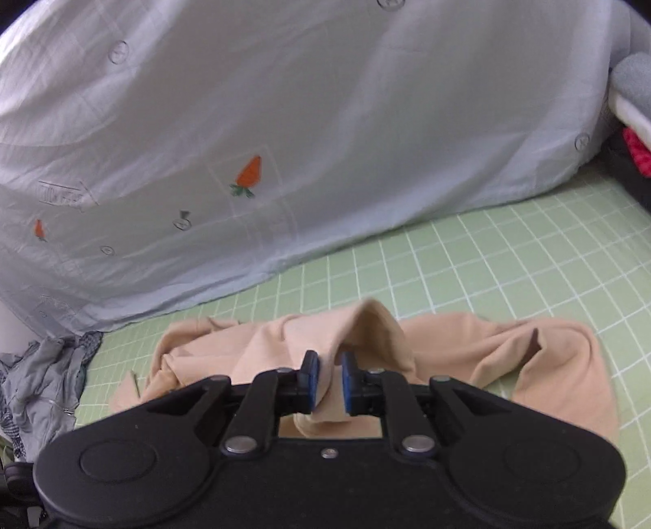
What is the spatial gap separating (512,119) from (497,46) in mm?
105

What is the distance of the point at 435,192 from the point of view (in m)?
0.391

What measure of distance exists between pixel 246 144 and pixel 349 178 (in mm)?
143

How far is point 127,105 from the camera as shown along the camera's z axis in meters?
0.275

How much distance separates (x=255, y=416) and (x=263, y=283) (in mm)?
412

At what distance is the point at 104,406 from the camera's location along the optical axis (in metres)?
0.407

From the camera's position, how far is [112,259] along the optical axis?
0.492 m

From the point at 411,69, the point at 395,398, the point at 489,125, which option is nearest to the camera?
the point at 395,398

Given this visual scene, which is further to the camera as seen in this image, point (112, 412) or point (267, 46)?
point (112, 412)

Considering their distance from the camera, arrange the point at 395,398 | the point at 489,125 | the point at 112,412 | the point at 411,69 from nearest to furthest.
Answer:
the point at 395,398 → the point at 411,69 → the point at 489,125 → the point at 112,412

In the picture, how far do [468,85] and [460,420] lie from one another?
37.6 cm

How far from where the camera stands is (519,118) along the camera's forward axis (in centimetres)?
30.3

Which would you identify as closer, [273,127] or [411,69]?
[411,69]

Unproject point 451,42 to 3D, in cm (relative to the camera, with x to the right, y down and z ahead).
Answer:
(13.5, -27.3, 24.5)

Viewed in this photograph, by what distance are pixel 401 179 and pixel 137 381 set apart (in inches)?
20.76

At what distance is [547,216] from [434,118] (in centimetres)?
19.7

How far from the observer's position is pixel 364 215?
426 millimetres

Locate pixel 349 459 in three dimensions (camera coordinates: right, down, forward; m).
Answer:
(0.003, 0.035, 0.053)

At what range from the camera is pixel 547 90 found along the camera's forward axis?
261mm

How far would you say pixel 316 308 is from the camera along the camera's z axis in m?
0.377

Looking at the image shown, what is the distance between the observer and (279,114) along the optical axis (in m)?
0.319

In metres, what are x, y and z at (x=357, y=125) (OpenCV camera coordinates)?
(0.030, -0.191, 0.333)

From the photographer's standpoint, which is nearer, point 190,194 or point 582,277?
point 582,277
